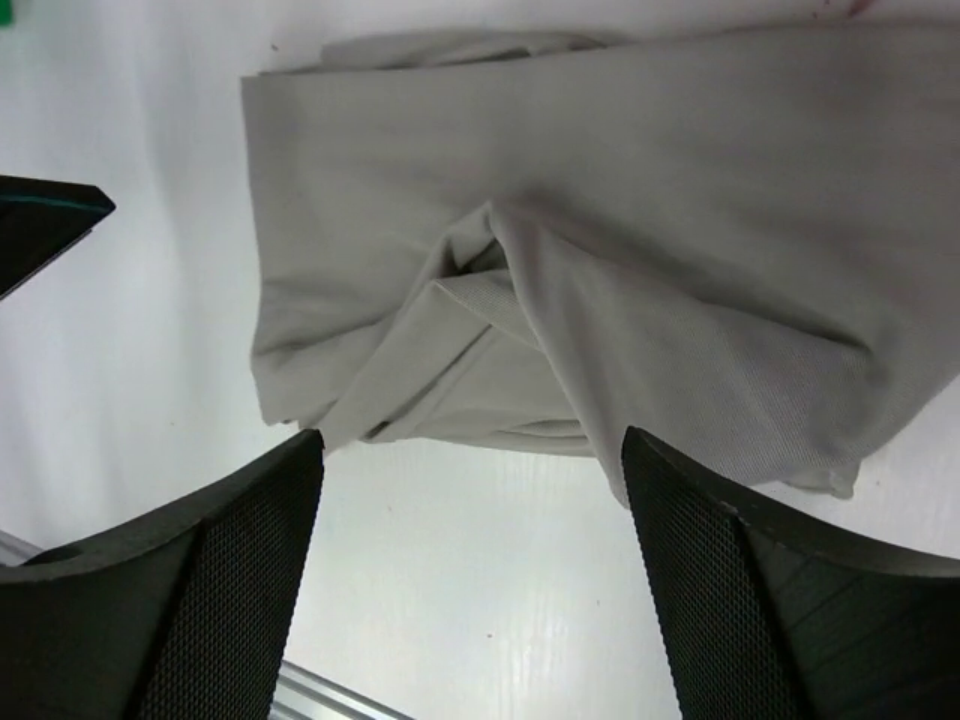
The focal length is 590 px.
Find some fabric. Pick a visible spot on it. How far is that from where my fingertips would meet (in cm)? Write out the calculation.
Where the fingertips would meet: pixel (469, 443), depth ≈ 14.9 cm
Fabric: pixel (542, 248), depth ≈ 22.2 cm
Forward = object depth - fingertip depth = 22.2 - 14.9 = 7.3 cm
Right of the fingertips ≈ 2.6 cm
Down from the fingertips ≈ -6.3 cm
Distance = √(forward² + right² + down²) = √(7.3² + 2.6² + (-6.3)²) = 10.0 cm
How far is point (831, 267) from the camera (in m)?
0.214
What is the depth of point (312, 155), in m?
0.323
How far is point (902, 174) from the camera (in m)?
0.211
